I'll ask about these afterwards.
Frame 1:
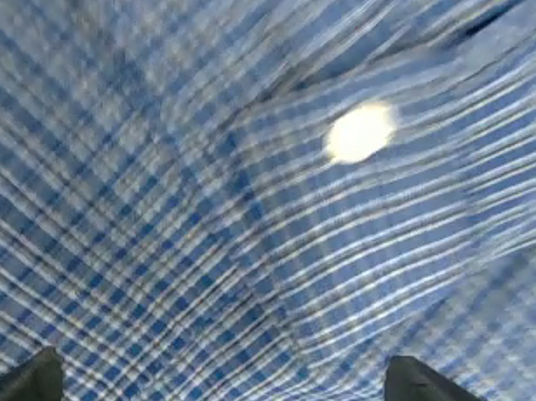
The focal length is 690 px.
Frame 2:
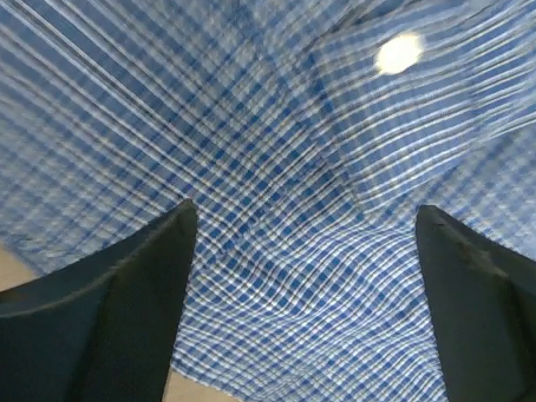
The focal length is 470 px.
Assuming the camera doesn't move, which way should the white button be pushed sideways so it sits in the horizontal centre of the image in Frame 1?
left
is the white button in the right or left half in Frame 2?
right
